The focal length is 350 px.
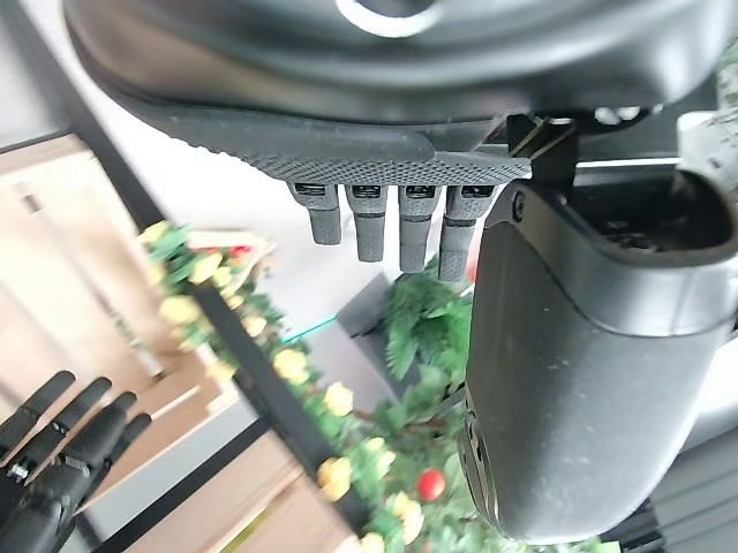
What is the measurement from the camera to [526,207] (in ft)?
0.208

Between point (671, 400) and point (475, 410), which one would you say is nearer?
point (671, 400)

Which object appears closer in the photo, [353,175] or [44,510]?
[353,175]

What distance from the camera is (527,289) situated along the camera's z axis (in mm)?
66

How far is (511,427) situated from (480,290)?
3.2cm

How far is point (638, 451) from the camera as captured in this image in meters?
0.067

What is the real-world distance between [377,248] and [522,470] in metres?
0.124

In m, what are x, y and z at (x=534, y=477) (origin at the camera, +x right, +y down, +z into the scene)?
(0.032, 0.041, 0.076)

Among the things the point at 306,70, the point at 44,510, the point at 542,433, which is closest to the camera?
the point at 306,70

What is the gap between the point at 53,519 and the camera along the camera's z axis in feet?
0.679

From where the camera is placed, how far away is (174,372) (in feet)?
1.995

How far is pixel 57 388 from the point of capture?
0.320 metres

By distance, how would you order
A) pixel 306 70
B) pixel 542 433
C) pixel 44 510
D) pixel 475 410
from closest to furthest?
pixel 306 70, pixel 542 433, pixel 475 410, pixel 44 510

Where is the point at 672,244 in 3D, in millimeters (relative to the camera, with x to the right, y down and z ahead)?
(45, -7, 54)

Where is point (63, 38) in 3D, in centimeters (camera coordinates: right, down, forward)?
(-52.4, -40.8, 55.1)

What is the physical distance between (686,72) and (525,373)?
0.172ft

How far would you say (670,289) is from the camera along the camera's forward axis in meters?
0.049

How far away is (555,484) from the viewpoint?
0.245ft

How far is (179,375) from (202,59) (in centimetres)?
67.5

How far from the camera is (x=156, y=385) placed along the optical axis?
1.943 ft

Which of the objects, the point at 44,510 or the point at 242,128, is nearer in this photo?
the point at 242,128
